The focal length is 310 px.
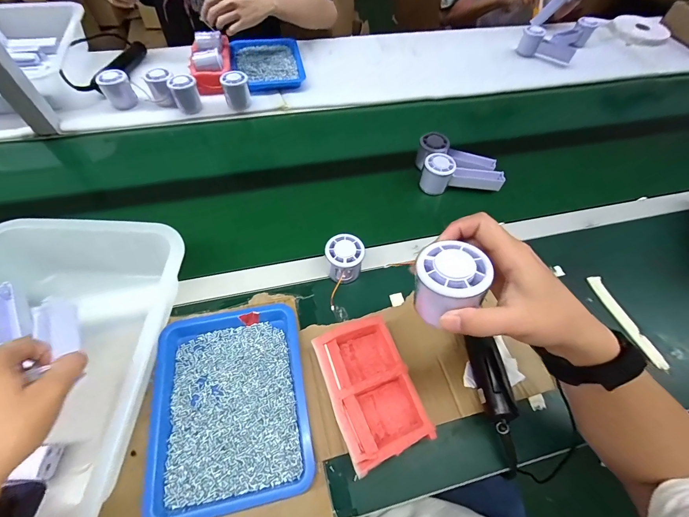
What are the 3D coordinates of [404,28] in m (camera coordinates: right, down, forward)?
(0.368, -1.401, 1.904)

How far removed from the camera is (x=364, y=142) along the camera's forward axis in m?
1.107

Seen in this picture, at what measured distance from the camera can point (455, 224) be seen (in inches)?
10.47

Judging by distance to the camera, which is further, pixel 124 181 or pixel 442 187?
pixel 124 181

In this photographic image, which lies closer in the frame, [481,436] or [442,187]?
[481,436]

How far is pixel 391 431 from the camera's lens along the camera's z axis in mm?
367

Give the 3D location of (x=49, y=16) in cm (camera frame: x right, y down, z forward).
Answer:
(-71.1, -58.3, 75.3)

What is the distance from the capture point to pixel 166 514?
323mm

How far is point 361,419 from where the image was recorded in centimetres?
34.7

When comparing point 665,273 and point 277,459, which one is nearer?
point 277,459

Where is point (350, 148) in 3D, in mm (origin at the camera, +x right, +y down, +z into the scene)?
(20, -405, 1149)

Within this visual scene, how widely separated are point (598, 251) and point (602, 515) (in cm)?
83.8

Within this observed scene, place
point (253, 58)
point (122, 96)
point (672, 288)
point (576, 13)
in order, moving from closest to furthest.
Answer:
point (672, 288), point (122, 96), point (253, 58), point (576, 13)

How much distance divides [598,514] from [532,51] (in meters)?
1.343

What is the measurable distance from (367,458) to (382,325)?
146 millimetres

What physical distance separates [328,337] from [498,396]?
0.697 feet

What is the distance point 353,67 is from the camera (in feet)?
2.938

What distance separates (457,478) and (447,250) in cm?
28.5

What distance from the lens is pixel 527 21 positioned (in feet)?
3.370

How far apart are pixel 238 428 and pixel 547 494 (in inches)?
42.69

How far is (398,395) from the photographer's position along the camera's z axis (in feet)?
1.272

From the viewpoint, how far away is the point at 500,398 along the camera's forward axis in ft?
1.208

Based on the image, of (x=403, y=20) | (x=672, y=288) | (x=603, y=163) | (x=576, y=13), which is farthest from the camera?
(x=403, y=20)
